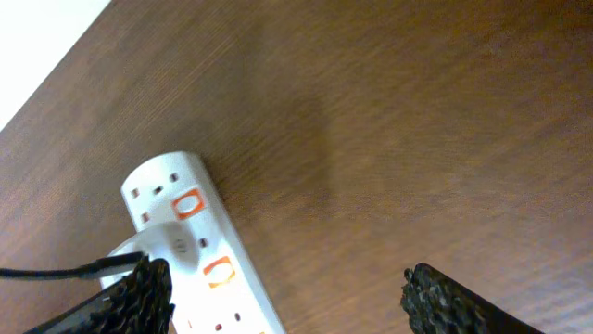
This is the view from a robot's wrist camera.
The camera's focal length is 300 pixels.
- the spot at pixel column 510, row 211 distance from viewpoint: 16.8 cm
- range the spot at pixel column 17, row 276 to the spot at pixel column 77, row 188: 19.5 cm
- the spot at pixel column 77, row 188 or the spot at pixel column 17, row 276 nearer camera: the spot at pixel column 17, row 276
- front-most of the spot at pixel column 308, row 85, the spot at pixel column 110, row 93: the spot at pixel column 308, row 85
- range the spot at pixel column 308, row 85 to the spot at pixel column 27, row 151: 34.7 cm
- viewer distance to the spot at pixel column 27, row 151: 34.7 cm
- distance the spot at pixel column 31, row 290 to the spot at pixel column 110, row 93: 23.1 cm
